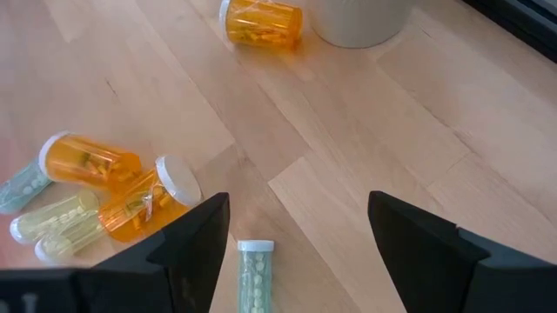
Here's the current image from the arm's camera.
Operator: Are both of these false from the camera's view: 'the orange bottle at (161, 195) is right of the gripper' and 'the gripper is left of the orange bottle at (161, 195)'?
1. no 2. yes
Robot: 2
Operator: Suppose a fan blew on the orange bottle at (161, 195) from the side that faces the centre of the picture. Which way would it get pushed, left or right?
1. left 2. right
Robot: 1
